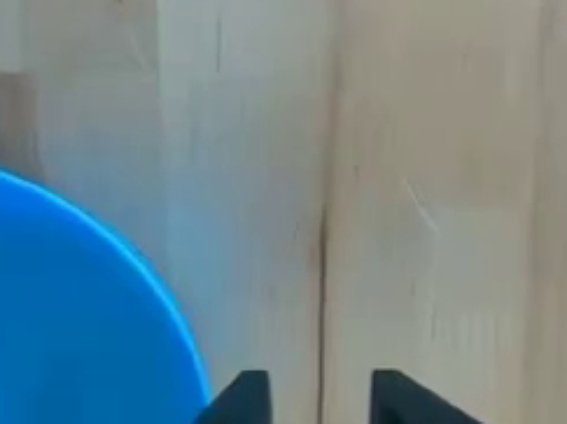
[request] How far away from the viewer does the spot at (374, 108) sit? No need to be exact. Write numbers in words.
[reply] seven inches
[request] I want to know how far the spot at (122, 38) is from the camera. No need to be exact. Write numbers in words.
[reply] seven inches
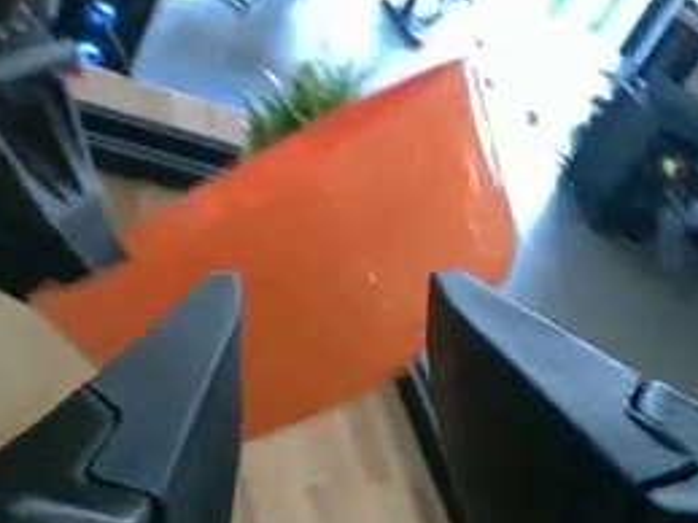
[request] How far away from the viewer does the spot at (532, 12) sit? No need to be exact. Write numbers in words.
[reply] two hundred inches
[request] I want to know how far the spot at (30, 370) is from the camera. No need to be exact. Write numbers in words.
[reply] twenty inches
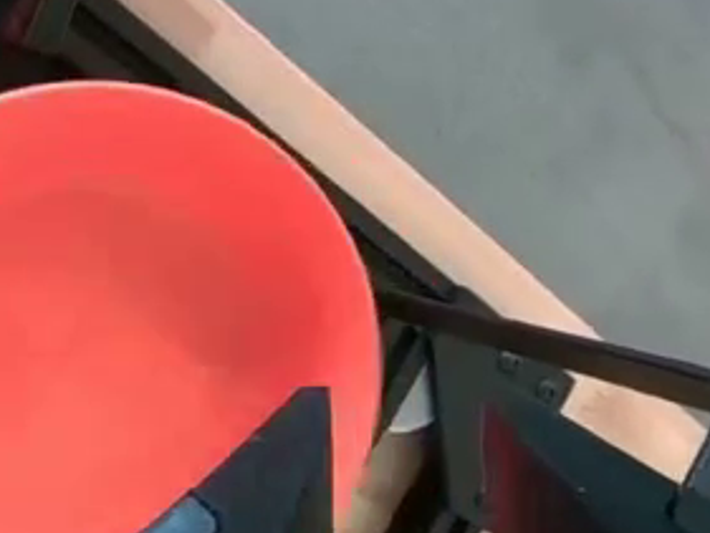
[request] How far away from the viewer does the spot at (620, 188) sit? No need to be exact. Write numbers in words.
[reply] fifty-eight inches
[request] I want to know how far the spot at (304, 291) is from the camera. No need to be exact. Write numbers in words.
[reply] eight inches
